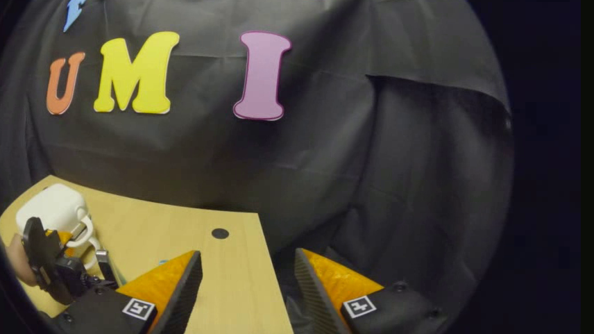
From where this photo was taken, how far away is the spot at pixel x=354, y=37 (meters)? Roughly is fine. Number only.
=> 0.76
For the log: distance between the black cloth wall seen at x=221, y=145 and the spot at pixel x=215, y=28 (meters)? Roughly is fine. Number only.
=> 0.47
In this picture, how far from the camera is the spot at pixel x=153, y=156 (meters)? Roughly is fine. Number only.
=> 0.67
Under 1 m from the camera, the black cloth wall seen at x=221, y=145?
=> Yes
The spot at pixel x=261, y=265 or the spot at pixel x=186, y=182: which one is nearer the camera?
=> spot at pixel x=261, y=265
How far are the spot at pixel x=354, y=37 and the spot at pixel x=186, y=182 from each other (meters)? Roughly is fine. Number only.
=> 0.91
